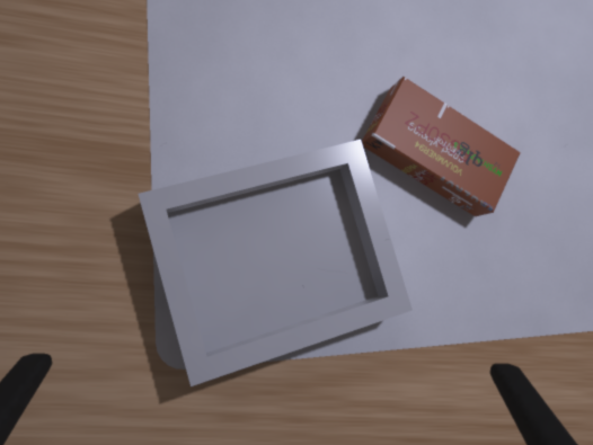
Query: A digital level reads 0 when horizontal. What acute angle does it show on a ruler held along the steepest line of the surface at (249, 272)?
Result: 0 deg.
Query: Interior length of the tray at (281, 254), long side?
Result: 7.8 cm.
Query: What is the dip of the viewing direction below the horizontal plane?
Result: 75 deg.
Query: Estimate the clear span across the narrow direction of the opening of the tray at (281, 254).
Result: 5.9 cm.
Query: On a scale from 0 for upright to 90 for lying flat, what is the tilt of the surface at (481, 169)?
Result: 90 deg.
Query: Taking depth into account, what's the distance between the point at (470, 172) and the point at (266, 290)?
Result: 10.8 cm.
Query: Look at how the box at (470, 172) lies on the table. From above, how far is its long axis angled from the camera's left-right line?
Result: 29 deg.
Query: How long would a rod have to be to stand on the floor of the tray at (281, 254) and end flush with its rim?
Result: 1.2 cm.
